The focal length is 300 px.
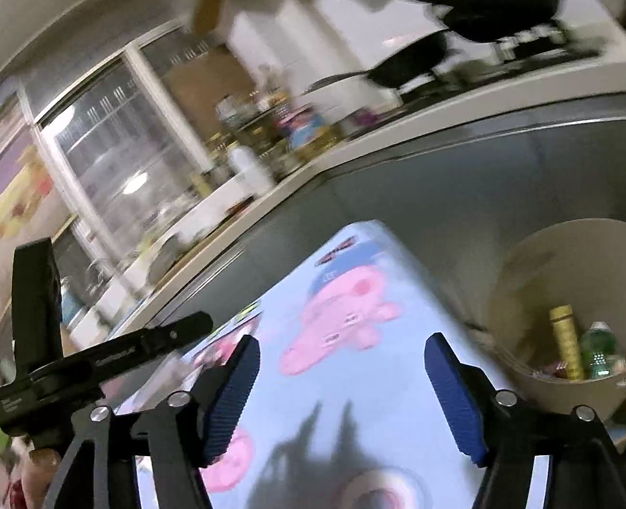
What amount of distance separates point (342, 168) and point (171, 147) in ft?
3.736

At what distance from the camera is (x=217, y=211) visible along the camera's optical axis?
4.361 feet

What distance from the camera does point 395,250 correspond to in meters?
0.424

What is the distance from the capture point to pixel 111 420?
0.216 ft

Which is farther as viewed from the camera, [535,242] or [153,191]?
[153,191]

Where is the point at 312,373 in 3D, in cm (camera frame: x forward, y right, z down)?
(30.5, -0.2, 12.9)

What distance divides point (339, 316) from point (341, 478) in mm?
203

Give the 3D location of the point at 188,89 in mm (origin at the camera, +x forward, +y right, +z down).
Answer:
(1377, -721, -928)

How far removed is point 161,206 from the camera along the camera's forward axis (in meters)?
1.390

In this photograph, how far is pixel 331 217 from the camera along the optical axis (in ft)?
3.465

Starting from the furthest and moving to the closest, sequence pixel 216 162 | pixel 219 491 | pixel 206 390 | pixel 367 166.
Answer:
pixel 216 162, pixel 367 166, pixel 219 491, pixel 206 390

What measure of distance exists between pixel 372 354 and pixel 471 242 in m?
0.502

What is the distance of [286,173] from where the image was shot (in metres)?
1.237

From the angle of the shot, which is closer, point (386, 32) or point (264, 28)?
point (386, 32)

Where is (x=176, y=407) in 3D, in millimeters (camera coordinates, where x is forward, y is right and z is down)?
(69, -40, 42)

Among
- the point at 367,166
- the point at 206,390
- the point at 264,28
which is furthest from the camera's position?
the point at 264,28

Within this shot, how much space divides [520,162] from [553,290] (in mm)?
242

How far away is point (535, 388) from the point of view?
16.9cm

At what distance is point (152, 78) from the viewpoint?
1274 millimetres

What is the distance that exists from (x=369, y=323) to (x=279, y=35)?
143.3 centimetres

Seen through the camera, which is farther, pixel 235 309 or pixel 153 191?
pixel 153 191

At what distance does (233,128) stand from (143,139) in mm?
651

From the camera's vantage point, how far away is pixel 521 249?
281 mm
